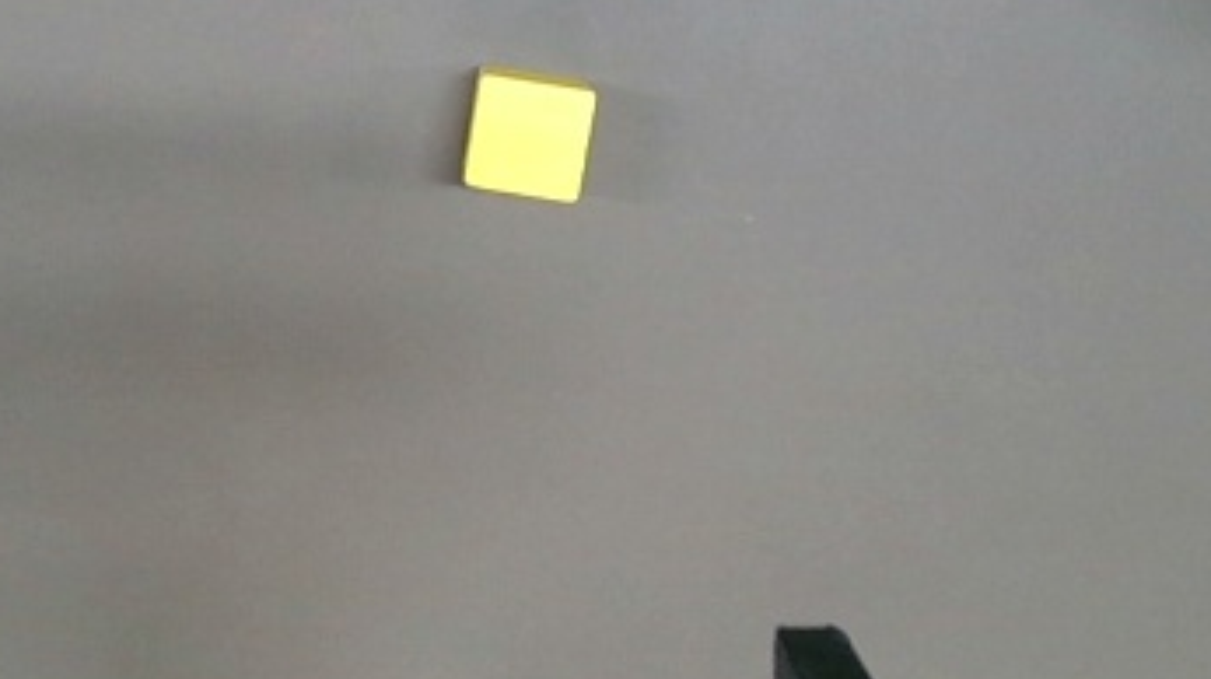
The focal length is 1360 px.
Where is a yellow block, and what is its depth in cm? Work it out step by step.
Position in the image: (533, 120)
Opposite edges: (520, 192), (539, 75)
Size in pixels = sqrt((539 - 520)**2 + (192 - 75)**2) = 119 px
Real size ~ 5.1 cm
Distance = focal length * real size / size in pixels = 1360 * 5.1 / 119 = 58.3 cm
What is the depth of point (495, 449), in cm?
65.1
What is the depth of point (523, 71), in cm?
62.0
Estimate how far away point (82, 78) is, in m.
0.623
